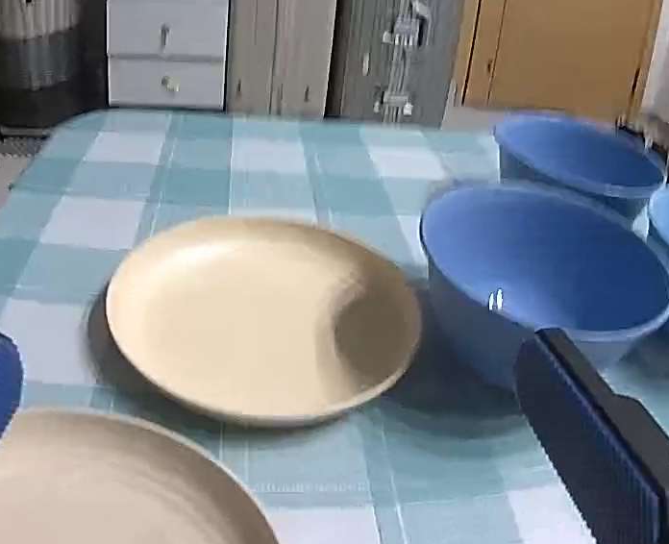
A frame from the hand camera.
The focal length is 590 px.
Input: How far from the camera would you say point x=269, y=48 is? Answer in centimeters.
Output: roughly 149.3 cm
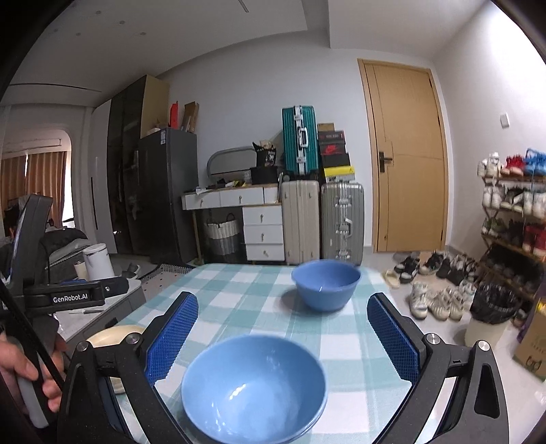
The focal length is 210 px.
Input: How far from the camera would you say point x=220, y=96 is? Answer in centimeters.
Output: roughly 193.3 cm
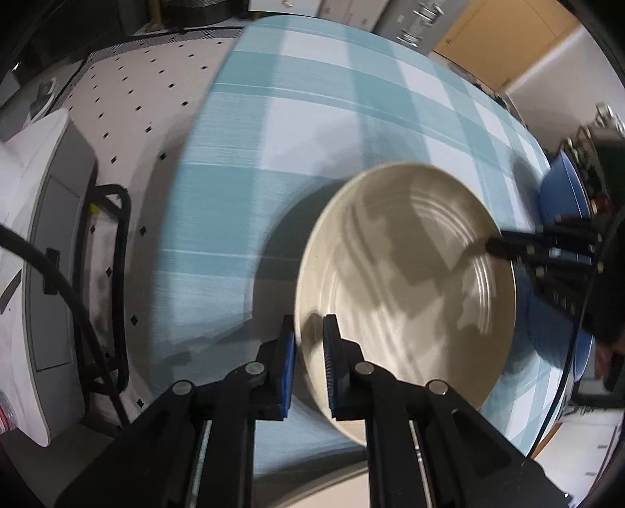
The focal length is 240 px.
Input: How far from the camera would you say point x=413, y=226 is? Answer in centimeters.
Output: roughly 15.2 cm
